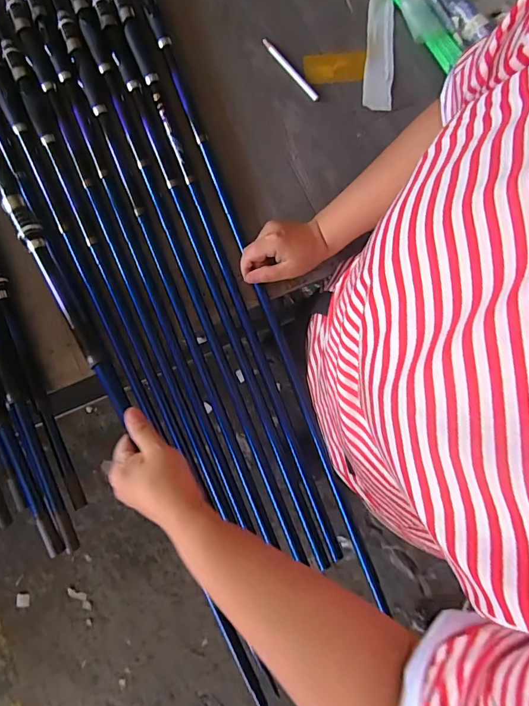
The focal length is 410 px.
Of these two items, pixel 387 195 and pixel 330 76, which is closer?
pixel 387 195

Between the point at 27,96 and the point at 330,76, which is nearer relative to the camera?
the point at 27,96

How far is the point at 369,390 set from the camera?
10.84 inches

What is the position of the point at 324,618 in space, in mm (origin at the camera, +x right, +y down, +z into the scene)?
(37, 187, 332)

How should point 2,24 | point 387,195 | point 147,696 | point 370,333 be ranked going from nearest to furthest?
point 370,333 < point 387,195 < point 2,24 < point 147,696

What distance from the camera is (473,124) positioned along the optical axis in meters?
0.243

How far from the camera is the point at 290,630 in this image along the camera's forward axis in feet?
1.052

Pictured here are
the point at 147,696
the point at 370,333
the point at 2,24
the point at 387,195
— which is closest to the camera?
the point at 370,333

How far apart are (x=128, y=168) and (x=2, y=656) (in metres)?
1.399

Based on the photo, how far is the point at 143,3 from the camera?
1.739 feet

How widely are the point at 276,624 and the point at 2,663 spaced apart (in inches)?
51.75

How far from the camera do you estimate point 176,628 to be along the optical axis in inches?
48.08

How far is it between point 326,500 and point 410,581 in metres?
0.298

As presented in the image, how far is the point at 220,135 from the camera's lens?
533 mm

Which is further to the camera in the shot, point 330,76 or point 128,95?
point 330,76

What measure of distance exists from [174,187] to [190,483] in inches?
14.57

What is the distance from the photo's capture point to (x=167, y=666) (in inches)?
47.41

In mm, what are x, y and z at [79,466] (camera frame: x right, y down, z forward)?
(-580, 330, 1225)

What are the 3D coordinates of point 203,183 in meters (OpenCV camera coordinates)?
(-0.088, -0.233, 0.519)

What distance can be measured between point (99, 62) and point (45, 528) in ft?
2.033

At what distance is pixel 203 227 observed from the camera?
534 mm

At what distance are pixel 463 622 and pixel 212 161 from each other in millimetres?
524

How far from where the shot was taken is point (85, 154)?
502 mm
